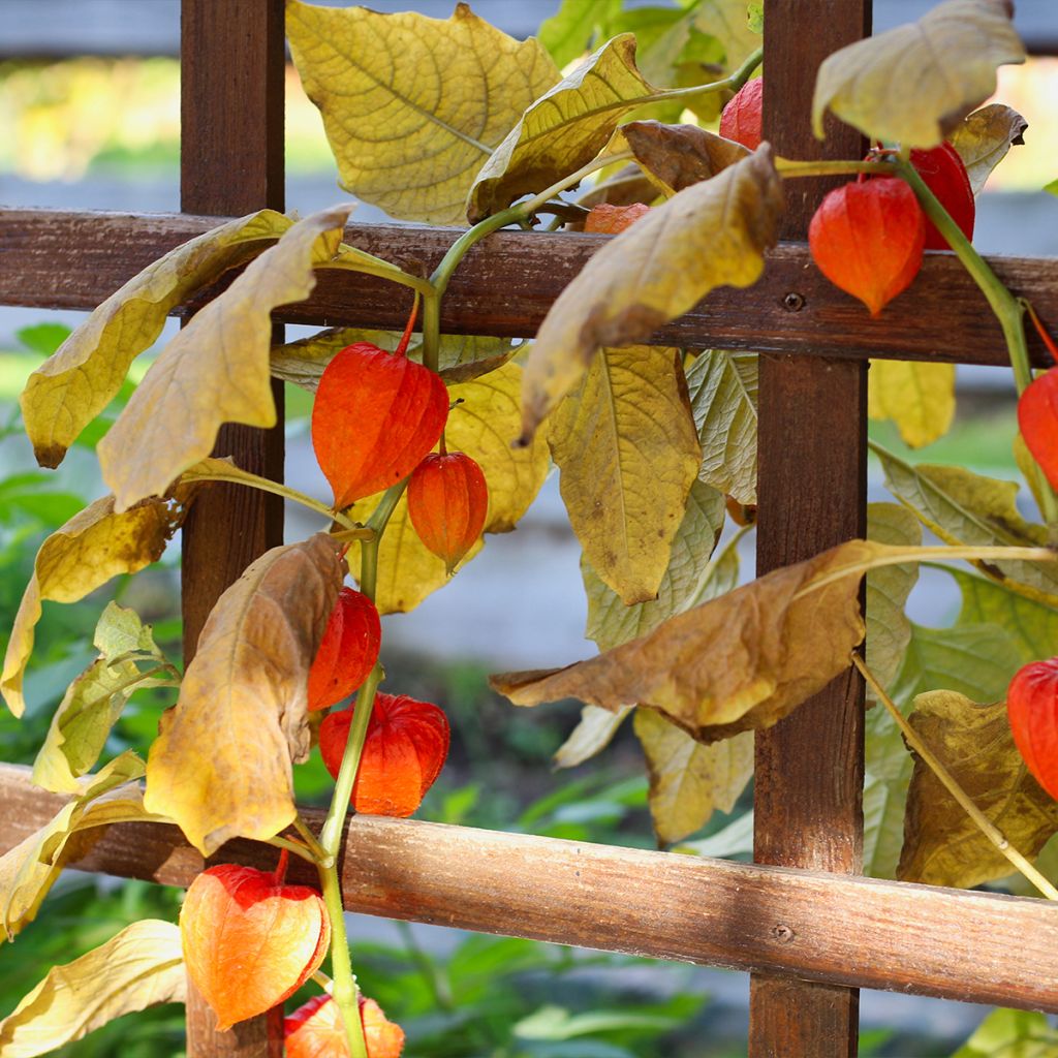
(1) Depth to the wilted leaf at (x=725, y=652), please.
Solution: Approximately 0.641 metres.
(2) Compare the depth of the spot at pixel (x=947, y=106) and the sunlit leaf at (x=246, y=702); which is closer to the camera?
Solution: The spot at pixel (x=947, y=106) is nearer.
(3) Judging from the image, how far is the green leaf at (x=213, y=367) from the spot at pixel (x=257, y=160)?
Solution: Just about 0.197 metres.
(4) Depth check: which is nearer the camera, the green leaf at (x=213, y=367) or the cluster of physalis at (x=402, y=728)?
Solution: The green leaf sits closer.
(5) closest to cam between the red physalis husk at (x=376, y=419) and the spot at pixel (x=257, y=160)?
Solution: The red physalis husk at (x=376, y=419), by the look of it.
